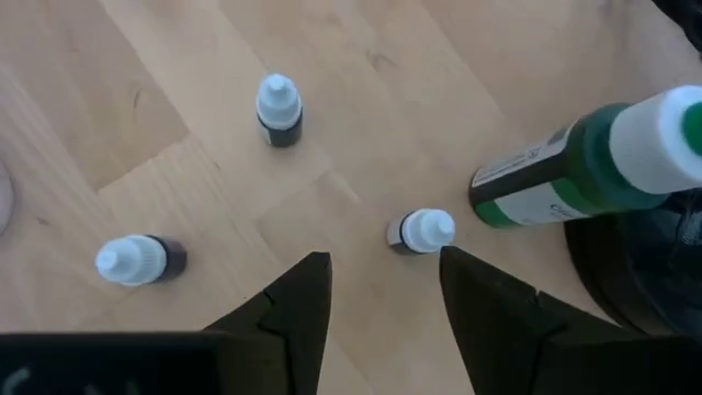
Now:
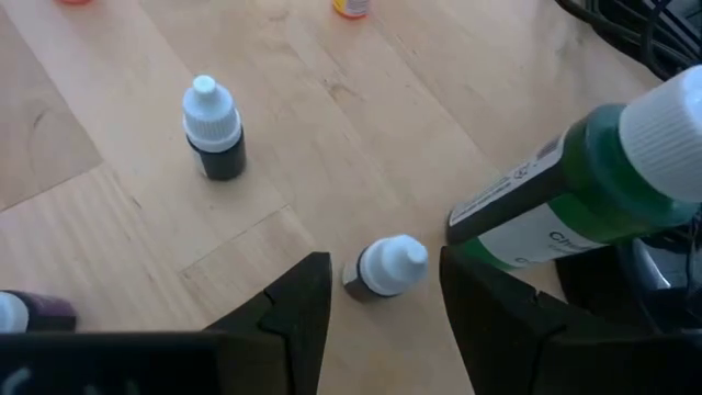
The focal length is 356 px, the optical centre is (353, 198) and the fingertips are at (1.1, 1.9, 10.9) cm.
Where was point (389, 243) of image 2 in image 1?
[425, 214]
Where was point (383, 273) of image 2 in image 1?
[419, 237]
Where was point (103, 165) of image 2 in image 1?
[191, 136]
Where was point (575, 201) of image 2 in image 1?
[570, 184]
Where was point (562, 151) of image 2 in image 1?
[565, 144]
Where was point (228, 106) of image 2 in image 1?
[293, 98]
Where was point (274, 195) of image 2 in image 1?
[325, 159]
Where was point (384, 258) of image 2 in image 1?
[421, 227]
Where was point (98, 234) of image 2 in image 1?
[193, 191]
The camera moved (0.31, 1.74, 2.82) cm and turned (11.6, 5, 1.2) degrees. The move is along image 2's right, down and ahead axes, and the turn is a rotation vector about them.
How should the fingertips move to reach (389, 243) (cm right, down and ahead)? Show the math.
Match in image 1: (425, 214)
Lens distortion: small
Corrected for the turn = (425, 214) rotated by (-11.6, -5, -1.2) degrees = (396, 286)
Parallax in y = 286 - 243 = 43 px
Pixels from centre = 286 - 198 = 88 px
Depth = (focal length * move down - pixels from centre * move ahead) / parallax = (356 * 1.74 - 88 * 2.82) / 43 = (619.44 - 248.16) / 43 = 371.28 / 43 = 8.6 cm
Right of the camera = (x - centre x) * depth / focal length = (389 - 353) * 8.6 / 356 = 0.9 cm
Down from the camera = (y - centre y) * depth / focal length = (243 - 198) * 8.6 / 356 = 1.1 cm
Offset = (right, down, depth) - fingertips = (0.9, 1.1, 8.6) - (1.1, 1.9, 10.9) = (-0.2, -0.8, -2.3) cm
Between the fingers? maybe
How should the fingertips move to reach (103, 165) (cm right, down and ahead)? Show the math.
Match in image 1: (191, 136)
Lens distortion: small
Corrected for the turn = (191, 136) rotated by (-11.6, -5, -1.2) degrees = (154, 211)
Parallax in x = 154 - 103 = 51 px
Pixels from centre = 154 - 353 = -199 px
Depth = (focal length * move right - pixels from centre * move ahead) / parallax = (356 * 0.31 - (-199) * 2.82) / 51 = (110.36 - (-561.18)) / 51 = 671.54 / 51 = 13.2 cm
Right of the camera: about -9.4 cm
Down from the camera: about -1.3 cm
Offset = (right, down, depth) - fingertips = (-9.4, -1.3, 13.2) - (1.1, 1.9, 10.9) = (-10.5, -3.2, 2.3) cm
Between the fingers? no
